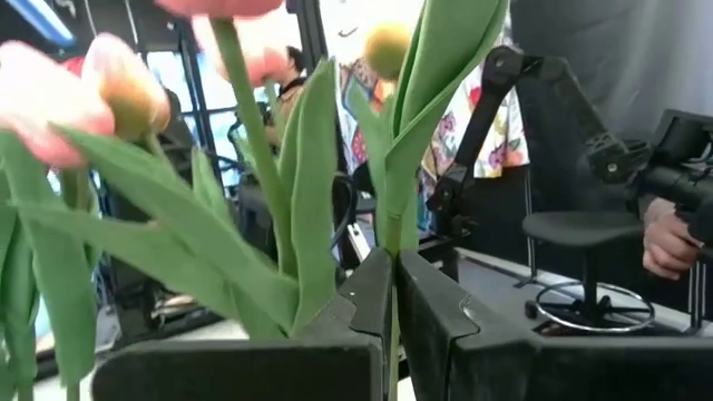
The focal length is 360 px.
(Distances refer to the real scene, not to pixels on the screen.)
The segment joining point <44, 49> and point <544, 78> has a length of 4.6 metres.
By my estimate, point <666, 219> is 0.6 metres from the camera.
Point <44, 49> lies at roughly 3.5 metres from the camera.
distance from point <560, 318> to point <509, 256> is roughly 0.9 metres
